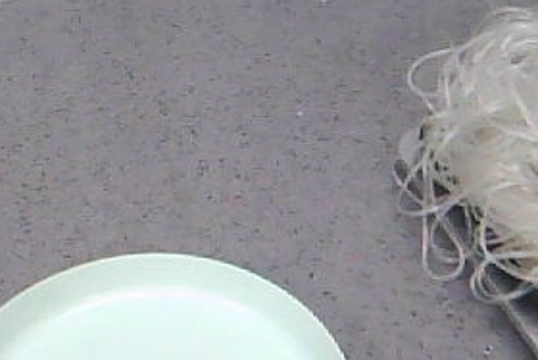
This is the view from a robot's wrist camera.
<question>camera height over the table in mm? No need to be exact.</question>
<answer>358 millimetres</answer>
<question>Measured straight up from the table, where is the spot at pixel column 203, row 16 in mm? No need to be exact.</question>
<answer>0 millimetres</answer>
